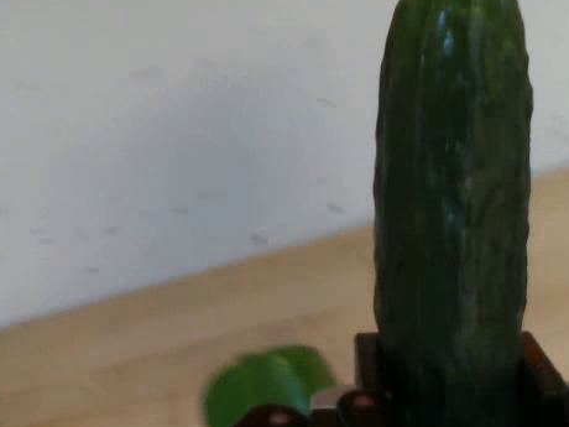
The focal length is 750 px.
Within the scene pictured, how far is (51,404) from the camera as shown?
0.473 metres

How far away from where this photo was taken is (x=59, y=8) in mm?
597

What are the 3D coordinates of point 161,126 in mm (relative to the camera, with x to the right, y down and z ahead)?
(-85, -60, 523)

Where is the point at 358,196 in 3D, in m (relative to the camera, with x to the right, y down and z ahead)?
(0.044, -0.010, 0.449)

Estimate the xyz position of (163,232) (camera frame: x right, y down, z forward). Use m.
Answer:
(-0.079, 0.012, 0.491)

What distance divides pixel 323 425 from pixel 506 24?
8.3 centimetres

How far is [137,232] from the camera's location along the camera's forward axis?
0.498 m

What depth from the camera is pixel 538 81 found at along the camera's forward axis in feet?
1.420

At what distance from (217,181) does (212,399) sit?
6.60 inches

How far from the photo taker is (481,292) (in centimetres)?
14.7

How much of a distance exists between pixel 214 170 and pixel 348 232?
0.106m

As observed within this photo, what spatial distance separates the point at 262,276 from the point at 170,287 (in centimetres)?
6.3

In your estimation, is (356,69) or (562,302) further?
(356,69)

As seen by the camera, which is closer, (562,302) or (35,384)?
(562,302)

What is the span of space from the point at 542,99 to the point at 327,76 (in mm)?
135

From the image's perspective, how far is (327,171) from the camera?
0.463 m

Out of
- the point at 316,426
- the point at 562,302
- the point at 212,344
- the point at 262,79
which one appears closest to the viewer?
the point at 316,426

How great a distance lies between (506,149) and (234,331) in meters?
0.322

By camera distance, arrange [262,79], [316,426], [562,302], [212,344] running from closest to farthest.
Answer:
[316,426]
[562,302]
[212,344]
[262,79]

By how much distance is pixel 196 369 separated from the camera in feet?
1.463

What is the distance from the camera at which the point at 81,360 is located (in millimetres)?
476

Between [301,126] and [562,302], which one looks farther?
[301,126]

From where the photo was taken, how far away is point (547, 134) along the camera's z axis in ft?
1.378
